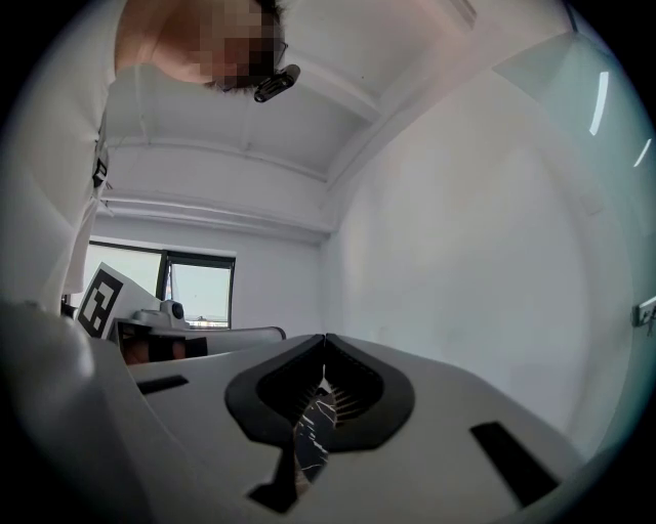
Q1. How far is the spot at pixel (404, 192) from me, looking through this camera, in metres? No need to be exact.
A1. 1.01 m

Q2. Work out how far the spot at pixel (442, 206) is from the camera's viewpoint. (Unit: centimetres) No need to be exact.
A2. 77 cm

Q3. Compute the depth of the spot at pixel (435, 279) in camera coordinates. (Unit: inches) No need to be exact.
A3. 31 in

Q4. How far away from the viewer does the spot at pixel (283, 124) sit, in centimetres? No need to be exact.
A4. 161 cm

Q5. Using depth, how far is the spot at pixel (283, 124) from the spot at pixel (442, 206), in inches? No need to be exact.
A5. 83 in

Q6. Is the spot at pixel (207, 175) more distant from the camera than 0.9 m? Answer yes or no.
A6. Yes

